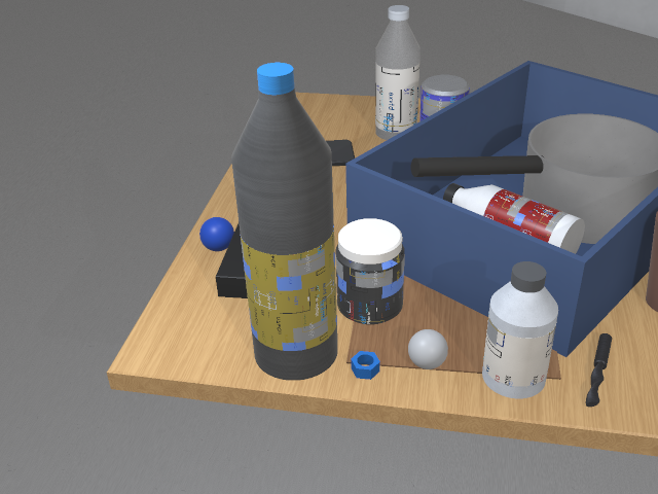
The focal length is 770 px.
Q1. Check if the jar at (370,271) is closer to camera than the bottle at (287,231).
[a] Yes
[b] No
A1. b

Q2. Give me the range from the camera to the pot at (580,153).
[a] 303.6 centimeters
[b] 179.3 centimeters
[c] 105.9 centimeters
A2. c

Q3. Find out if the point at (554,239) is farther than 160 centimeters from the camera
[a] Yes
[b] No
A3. b

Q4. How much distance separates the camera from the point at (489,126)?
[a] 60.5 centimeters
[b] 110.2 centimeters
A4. b

